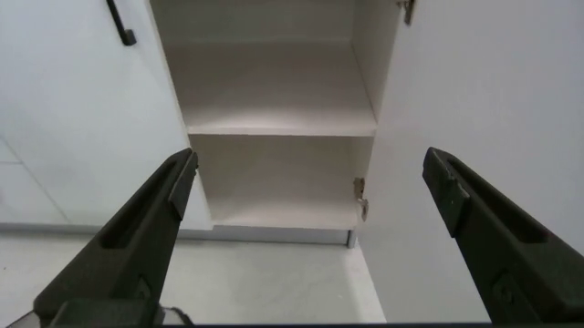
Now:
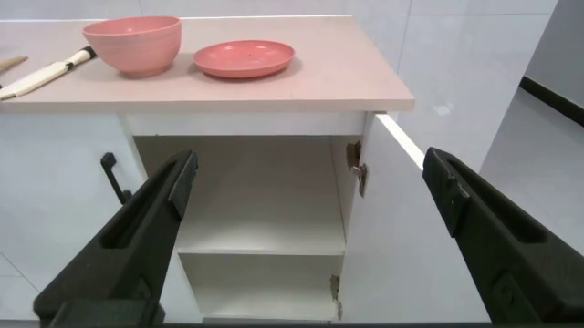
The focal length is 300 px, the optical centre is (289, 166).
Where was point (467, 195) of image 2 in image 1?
on the gripper
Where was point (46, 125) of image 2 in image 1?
out of view
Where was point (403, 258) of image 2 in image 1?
[473, 35]
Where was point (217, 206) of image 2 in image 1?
[231, 94]
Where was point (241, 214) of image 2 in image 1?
[258, 101]
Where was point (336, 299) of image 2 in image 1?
[360, 198]
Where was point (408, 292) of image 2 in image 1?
[480, 72]
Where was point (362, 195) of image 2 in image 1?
[409, 24]
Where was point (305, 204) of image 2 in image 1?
[328, 93]
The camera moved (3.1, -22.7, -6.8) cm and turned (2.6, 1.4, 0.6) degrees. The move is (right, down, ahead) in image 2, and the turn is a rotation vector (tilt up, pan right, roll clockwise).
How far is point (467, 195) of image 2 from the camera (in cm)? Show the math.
Match in image 1: it moves with the camera, so can't triangulate
Depth by eye ~ 9.4 cm
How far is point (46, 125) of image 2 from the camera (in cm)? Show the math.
Match in image 1: out of view, so can't triangulate
Depth by eye ~ 44.5 cm
